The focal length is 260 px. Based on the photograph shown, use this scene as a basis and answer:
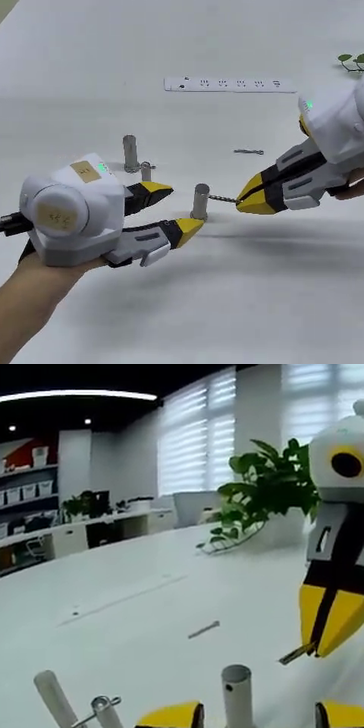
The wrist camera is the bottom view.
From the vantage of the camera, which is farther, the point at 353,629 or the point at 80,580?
the point at 80,580

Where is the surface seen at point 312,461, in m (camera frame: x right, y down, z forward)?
(0.093, -0.068, 0.173)

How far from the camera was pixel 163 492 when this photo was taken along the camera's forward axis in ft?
15.239

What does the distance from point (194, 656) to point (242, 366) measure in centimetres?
372.6

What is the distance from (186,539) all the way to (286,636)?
74.2 cm

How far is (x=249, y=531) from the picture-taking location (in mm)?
807

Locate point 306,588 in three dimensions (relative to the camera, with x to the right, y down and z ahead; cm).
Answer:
(8.7, 2.9, 16.7)

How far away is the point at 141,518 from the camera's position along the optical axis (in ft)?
11.423

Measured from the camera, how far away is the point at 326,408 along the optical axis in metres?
2.134

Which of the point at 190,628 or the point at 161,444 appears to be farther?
the point at 161,444

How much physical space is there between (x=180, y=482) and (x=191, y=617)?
401.8 centimetres

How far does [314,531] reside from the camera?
0.193m

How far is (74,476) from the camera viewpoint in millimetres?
5083

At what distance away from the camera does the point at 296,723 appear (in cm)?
15.8

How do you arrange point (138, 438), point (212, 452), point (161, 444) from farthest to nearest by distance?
1. point (138, 438)
2. point (161, 444)
3. point (212, 452)

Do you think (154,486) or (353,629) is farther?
(154,486)

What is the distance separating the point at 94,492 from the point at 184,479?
1426 millimetres

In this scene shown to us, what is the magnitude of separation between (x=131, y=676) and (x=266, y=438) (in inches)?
119.15

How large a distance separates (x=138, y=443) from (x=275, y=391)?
327.7cm

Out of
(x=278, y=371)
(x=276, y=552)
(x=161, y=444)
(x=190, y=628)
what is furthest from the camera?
(x=161, y=444)

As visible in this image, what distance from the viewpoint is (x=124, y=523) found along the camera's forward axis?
152.05 inches

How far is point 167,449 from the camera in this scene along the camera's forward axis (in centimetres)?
444.8

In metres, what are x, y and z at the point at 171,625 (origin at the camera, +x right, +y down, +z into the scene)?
(-0.018, 0.110, 0.359)
